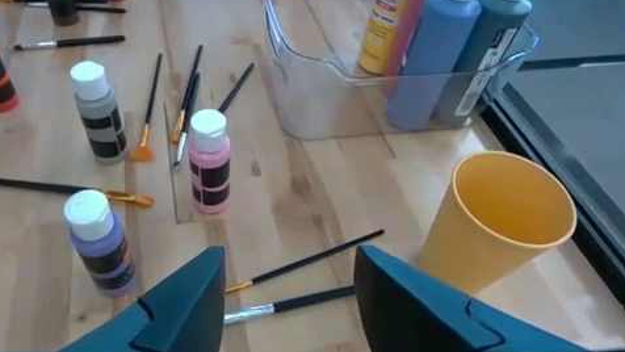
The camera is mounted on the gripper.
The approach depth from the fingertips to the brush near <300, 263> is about 22cm.
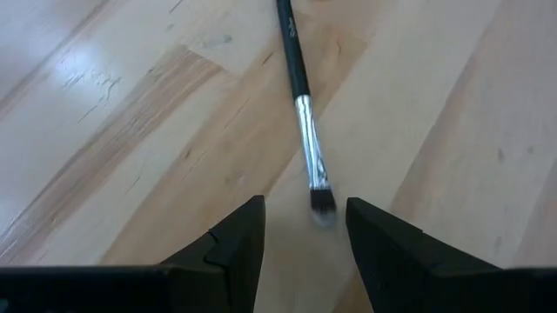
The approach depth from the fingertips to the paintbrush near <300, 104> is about 3cm.
